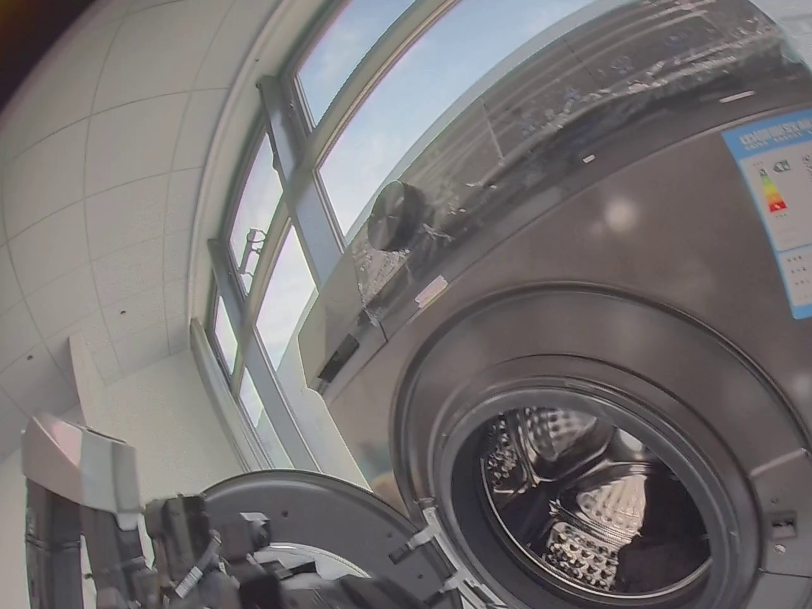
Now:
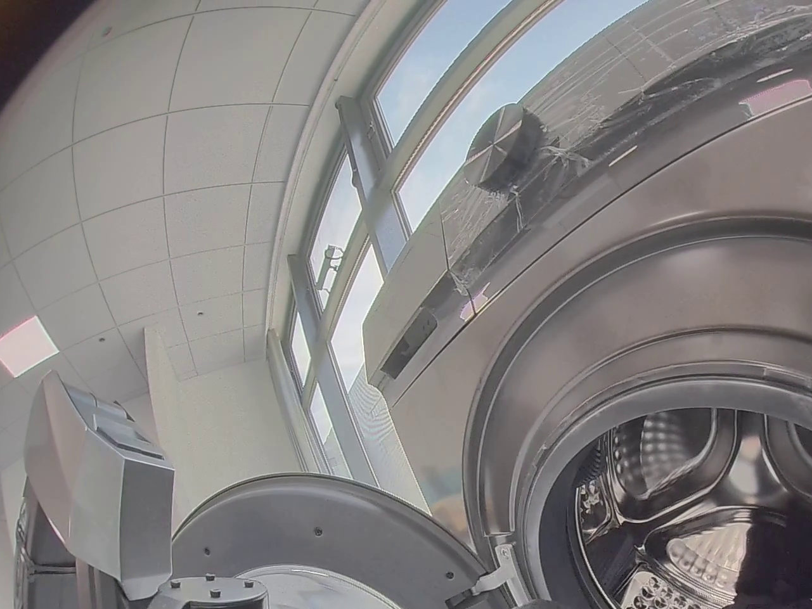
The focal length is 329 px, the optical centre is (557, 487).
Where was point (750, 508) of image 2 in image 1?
[639, 463]
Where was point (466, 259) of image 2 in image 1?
[375, 301]
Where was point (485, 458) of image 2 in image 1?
[407, 443]
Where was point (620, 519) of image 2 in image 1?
[536, 479]
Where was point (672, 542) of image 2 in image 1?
[581, 495]
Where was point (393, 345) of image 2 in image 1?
[327, 359]
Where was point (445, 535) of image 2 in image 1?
[383, 505]
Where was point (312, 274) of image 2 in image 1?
[234, 258]
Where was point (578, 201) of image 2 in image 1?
[446, 266]
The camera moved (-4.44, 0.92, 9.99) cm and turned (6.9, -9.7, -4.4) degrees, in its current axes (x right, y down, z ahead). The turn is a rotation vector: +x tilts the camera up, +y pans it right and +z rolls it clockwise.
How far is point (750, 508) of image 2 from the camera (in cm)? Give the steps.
Match in image 1: (639, 463)
Lens distortion: too large to triangulate
Estimated depth ≈ 43.2 cm
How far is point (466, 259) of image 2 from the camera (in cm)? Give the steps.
Match in image 1: (375, 301)
Lens distortion: too large to triangulate
Estimated depth ≈ 19.6 cm
